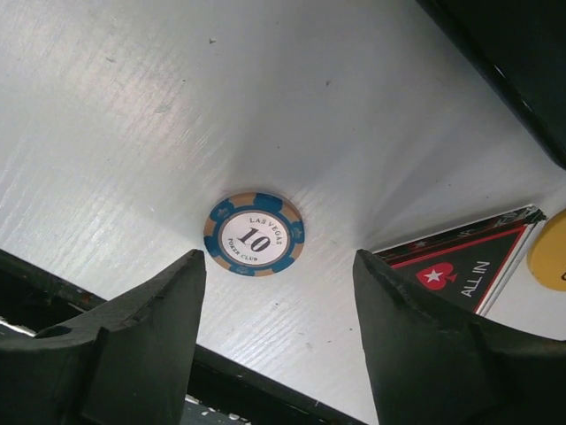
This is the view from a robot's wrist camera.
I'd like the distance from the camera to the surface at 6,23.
110 millimeters
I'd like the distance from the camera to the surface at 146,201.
145 millimeters
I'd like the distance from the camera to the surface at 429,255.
150 millimeters
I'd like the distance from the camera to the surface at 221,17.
110 millimeters
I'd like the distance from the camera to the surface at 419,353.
79 millimeters
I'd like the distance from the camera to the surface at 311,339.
191 millimeters
